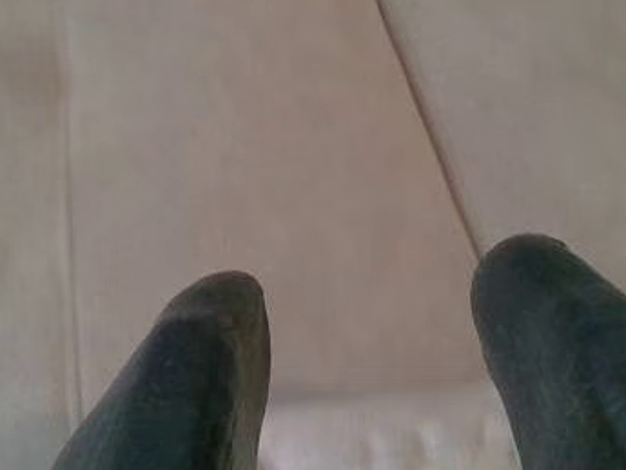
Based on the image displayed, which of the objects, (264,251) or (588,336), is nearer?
(588,336)

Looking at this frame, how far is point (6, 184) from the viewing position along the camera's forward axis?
44.3cm

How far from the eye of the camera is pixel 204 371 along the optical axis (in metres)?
0.07

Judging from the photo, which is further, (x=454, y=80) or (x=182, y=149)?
(x=454, y=80)

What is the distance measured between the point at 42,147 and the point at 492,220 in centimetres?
32.5

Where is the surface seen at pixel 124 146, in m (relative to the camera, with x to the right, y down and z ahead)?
(-0.127, -0.059, 0.484)

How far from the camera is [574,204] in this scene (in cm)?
56.7

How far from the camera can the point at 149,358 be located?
0.07 metres

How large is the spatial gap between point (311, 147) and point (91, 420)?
18.46 inches

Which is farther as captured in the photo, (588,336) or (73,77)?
(73,77)

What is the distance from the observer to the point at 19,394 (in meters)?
0.38

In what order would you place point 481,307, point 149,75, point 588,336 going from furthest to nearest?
point 149,75 > point 481,307 > point 588,336

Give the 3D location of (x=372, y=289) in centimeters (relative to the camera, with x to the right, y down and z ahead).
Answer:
(3.9, 3.5, 47.4)

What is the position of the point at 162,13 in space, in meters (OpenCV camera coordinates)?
(-0.118, -0.174, 0.564)

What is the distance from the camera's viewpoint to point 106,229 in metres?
0.45

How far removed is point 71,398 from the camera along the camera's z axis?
15.15 inches

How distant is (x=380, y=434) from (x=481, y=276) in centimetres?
19.9

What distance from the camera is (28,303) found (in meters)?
0.41

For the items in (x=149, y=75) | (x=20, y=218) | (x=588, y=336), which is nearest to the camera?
(x=588, y=336)

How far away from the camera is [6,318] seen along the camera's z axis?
0.40 m

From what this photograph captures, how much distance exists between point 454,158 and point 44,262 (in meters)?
0.32

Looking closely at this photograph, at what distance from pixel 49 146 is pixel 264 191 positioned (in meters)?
0.14

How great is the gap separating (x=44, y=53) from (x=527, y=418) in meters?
0.50
